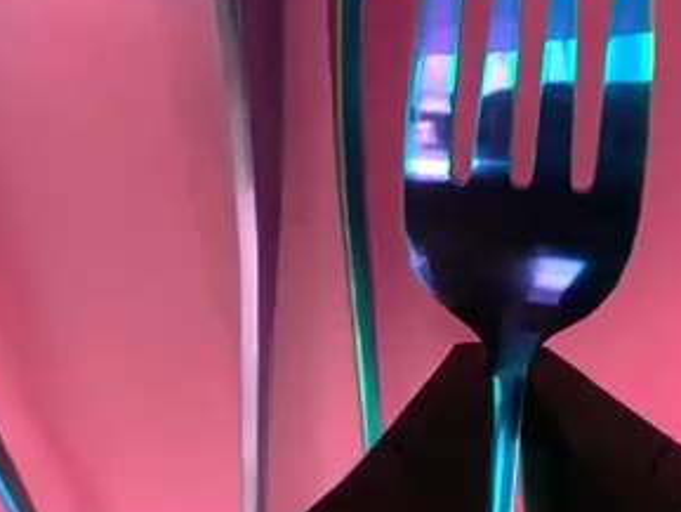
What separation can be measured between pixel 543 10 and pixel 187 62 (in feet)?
0.140

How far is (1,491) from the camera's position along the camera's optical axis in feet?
0.400

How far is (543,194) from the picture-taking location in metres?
0.088

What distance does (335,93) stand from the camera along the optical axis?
9.5 cm

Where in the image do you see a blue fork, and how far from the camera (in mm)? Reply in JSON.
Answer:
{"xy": [526, 237], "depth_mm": 90}

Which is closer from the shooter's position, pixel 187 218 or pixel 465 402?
pixel 465 402

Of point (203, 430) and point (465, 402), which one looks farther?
point (203, 430)

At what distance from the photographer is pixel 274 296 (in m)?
0.110

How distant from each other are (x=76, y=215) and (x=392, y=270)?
4.3cm

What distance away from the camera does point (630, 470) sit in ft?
0.216

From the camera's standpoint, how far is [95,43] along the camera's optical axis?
94 millimetres

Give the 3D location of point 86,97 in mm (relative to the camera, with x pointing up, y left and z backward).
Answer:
(19, 31, -97)

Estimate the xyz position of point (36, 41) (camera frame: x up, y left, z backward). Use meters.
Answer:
(0.025, 0.035, -0.094)

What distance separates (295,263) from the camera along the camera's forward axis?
0.107 meters

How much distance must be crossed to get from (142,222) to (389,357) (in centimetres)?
4.0

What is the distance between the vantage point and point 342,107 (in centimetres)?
9.6
